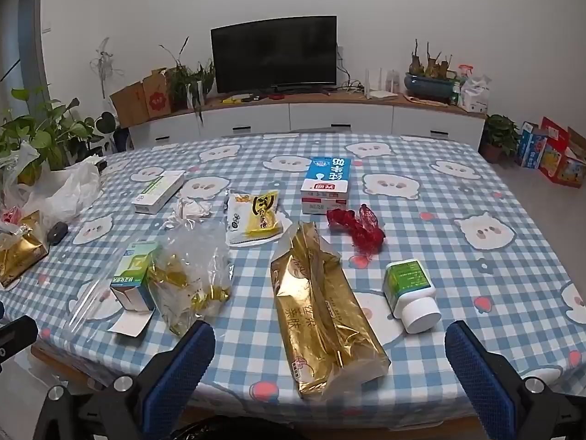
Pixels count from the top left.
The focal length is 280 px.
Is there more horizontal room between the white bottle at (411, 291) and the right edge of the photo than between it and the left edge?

no

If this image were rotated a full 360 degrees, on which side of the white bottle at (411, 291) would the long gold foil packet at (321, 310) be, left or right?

left

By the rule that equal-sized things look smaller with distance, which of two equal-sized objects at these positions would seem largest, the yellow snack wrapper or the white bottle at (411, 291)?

the white bottle

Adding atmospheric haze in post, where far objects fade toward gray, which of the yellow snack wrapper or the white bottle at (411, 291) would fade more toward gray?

the yellow snack wrapper

